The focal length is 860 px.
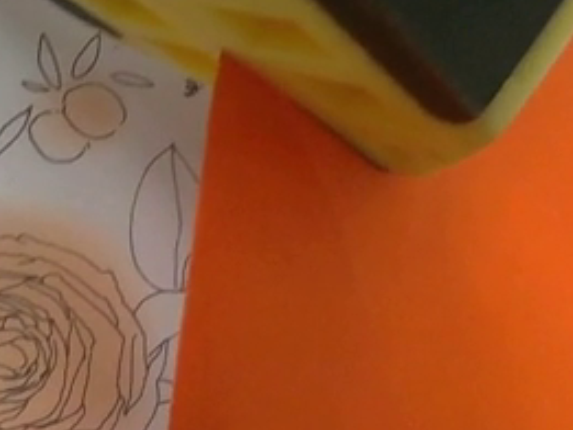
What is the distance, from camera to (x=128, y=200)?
13.5cm

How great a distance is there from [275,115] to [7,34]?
76 millimetres

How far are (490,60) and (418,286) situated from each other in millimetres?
49

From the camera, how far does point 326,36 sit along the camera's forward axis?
0.202ft

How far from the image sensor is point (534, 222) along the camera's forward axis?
0.435 ft

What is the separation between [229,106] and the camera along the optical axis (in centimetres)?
8.1

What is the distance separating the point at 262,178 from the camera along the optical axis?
86 millimetres

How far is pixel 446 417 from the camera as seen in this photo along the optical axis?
0.112 meters

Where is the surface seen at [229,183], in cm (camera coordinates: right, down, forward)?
(-0.6, -0.3, 8.3)

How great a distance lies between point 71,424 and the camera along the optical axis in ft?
0.379

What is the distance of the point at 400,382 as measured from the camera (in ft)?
0.345

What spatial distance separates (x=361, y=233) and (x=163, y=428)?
0.143 feet

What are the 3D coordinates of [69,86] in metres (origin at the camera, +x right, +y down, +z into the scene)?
(-0.036, -0.021, 0.142)

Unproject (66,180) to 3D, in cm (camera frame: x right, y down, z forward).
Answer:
(-3.4, -0.5, 13.4)

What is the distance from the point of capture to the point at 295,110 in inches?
3.43
